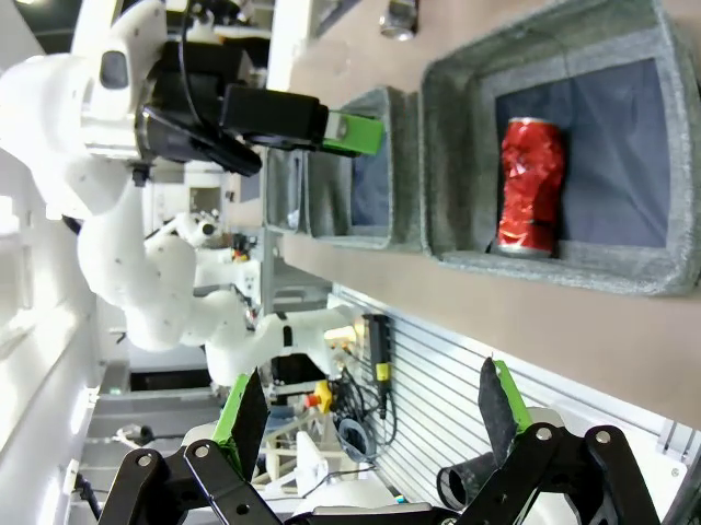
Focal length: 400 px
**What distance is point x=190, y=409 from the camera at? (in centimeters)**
497.1 centimeters

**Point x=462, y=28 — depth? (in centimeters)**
44.7 centimeters

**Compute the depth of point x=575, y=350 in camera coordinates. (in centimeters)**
33.8 centimeters

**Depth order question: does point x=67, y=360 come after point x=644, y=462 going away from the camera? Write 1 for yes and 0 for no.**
1

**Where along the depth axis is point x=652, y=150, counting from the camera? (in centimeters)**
24.8 centimeters

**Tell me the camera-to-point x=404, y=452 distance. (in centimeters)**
87.4 centimeters

